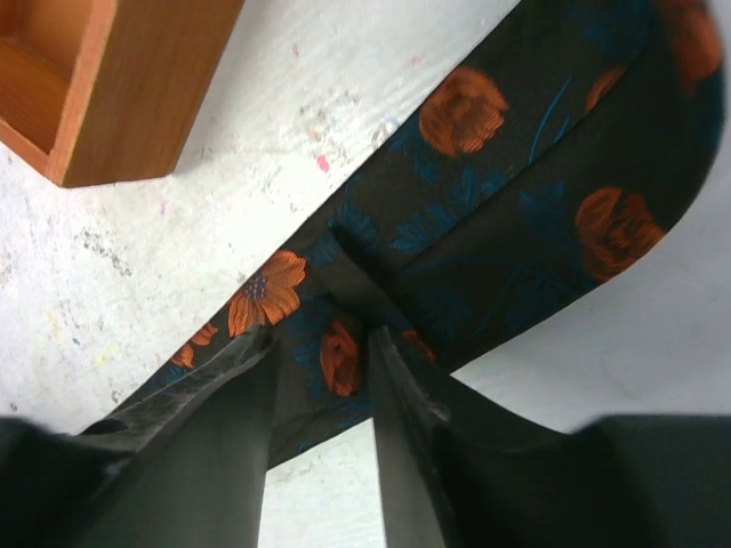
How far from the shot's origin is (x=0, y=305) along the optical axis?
0.753ft

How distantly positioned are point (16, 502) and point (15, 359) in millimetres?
256

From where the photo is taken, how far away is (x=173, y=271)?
189 millimetres

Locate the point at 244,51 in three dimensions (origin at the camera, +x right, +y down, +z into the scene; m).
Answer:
(-0.039, -0.072, 0.157)

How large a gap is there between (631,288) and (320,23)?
117 mm

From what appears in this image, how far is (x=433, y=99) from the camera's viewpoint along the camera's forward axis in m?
0.14

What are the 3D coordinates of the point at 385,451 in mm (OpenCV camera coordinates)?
(5, 42, 119)

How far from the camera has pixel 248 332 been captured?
0.426ft

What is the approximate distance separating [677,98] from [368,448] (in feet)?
0.46

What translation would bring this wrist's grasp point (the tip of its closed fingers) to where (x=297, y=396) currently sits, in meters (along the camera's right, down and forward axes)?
(-0.010, 0.025, 0.023)

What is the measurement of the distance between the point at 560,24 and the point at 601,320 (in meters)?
0.08

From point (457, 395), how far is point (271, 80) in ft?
0.38

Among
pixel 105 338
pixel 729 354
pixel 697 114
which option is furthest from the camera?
pixel 105 338

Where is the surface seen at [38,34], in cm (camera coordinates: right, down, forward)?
(-12.4, -9.1, 17.7)

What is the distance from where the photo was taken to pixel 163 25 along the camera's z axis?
12.8 centimetres

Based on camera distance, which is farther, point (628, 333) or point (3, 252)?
point (3, 252)

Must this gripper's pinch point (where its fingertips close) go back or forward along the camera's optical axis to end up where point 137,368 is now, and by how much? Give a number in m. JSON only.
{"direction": "forward", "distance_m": 0.060}

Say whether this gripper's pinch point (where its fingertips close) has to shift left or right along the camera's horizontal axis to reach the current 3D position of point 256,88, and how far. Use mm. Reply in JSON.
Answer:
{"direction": "left", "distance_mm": 22}

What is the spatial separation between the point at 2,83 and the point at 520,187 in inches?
6.37

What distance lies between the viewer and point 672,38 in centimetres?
11.2

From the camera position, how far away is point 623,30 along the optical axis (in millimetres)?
114

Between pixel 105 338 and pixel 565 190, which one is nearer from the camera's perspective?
pixel 565 190

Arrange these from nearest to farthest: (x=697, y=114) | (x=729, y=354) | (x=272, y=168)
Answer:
(x=697, y=114) → (x=729, y=354) → (x=272, y=168)

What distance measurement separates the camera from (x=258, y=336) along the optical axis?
127 mm

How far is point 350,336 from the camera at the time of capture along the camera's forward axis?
0.521 feet

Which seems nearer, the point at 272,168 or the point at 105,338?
the point at 272,168

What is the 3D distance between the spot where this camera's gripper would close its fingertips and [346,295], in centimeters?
1.6
